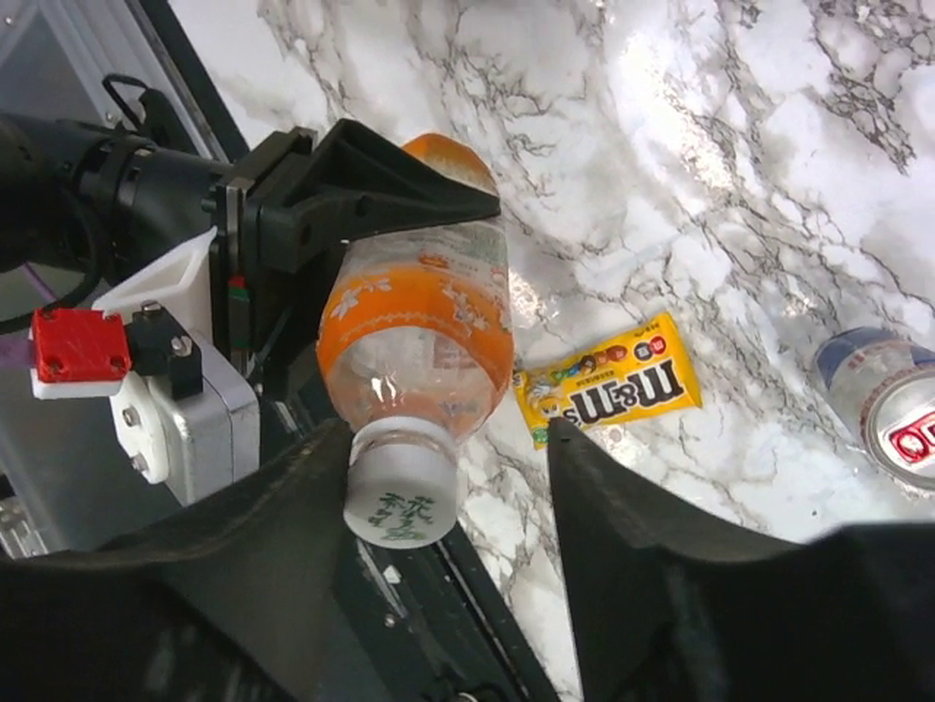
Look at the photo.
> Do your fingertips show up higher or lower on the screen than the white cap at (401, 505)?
higher
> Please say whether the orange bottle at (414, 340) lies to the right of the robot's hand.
no
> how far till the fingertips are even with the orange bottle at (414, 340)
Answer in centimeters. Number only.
3.4
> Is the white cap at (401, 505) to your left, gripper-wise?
yes
